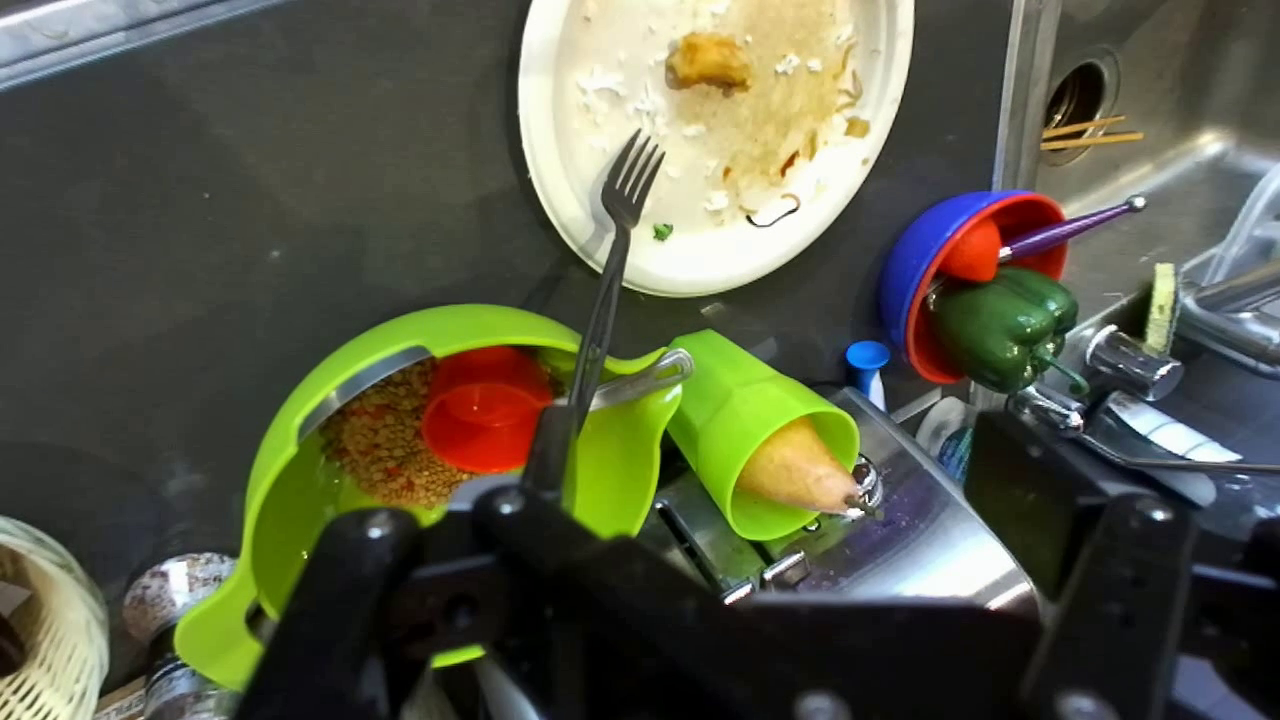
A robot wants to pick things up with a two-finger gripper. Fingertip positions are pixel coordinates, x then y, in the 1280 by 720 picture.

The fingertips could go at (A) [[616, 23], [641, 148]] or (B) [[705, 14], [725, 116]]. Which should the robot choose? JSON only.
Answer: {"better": "B", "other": "misses"}

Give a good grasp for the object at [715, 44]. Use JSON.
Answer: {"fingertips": [[657, 65], [753, 62]]}

